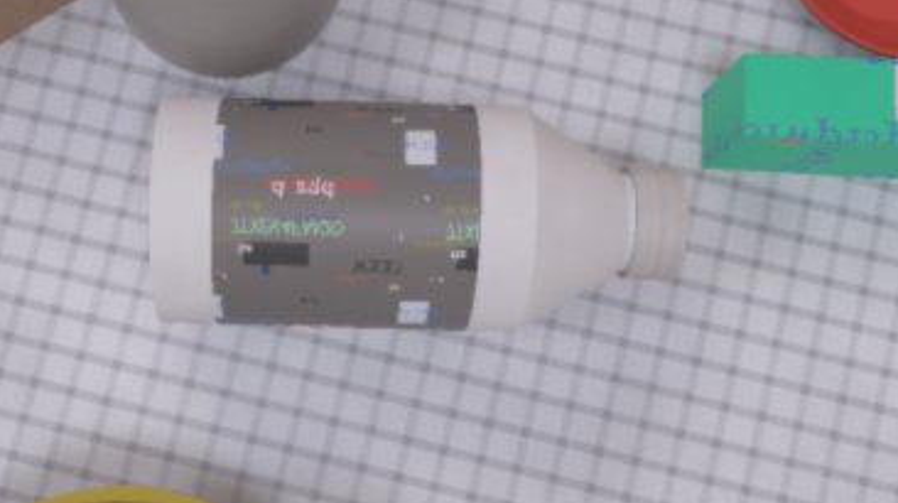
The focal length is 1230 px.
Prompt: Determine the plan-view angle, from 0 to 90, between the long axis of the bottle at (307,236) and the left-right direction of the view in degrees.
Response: 1

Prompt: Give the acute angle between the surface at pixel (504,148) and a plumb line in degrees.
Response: 65

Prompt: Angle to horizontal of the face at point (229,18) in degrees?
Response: 51

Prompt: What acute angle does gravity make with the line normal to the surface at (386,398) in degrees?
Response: 0

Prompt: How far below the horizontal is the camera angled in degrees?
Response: 78

